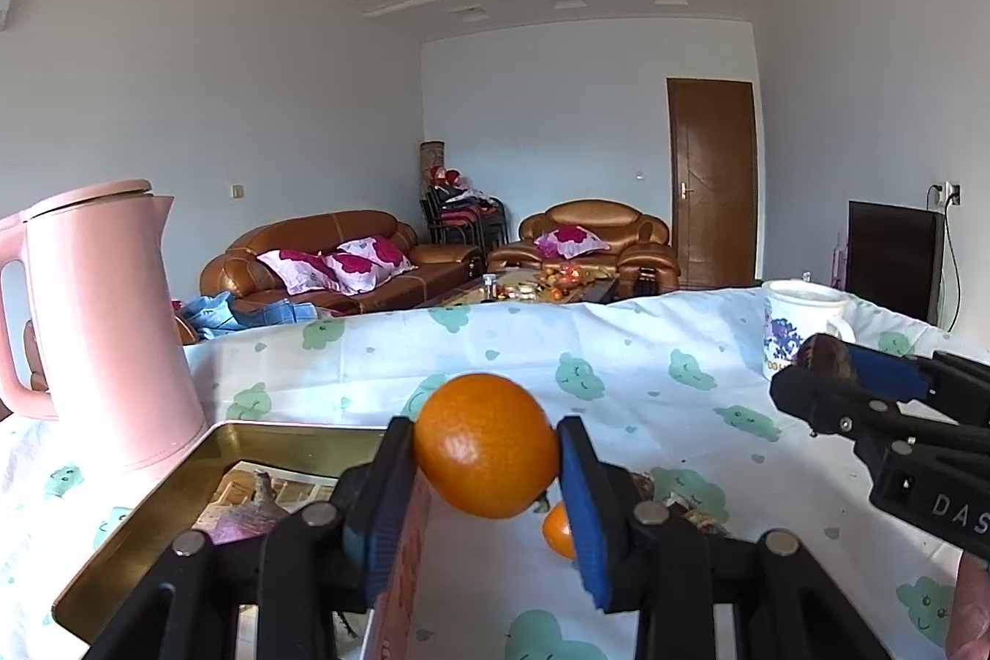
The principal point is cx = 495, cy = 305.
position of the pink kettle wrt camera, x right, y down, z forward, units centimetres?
[-26.9, 6.6, 25.0]
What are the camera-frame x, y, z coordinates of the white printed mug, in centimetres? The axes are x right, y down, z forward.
[29.8, -0.7, 34.8]
